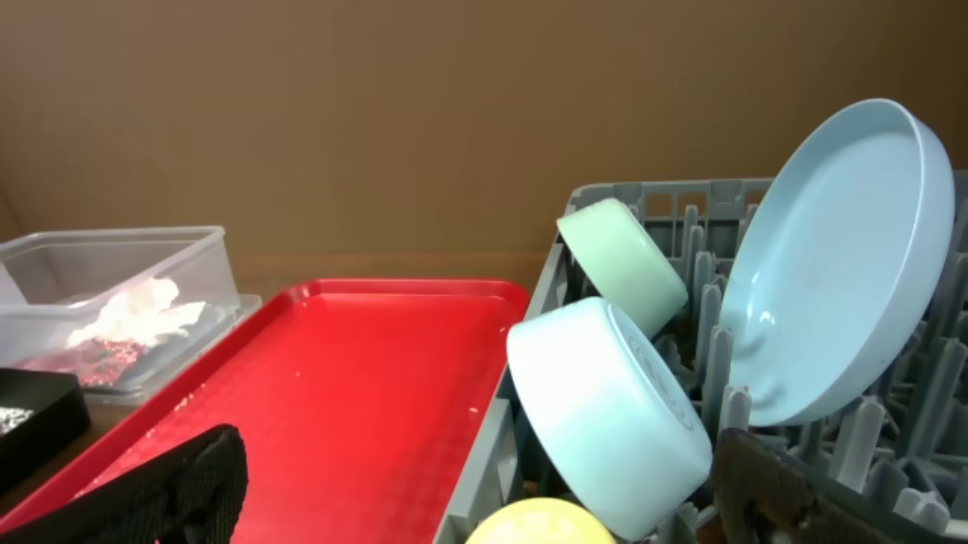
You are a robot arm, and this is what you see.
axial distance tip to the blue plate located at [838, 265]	19 cm
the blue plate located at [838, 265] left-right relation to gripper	right
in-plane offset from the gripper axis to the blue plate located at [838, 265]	21 cm right, 4 cm down
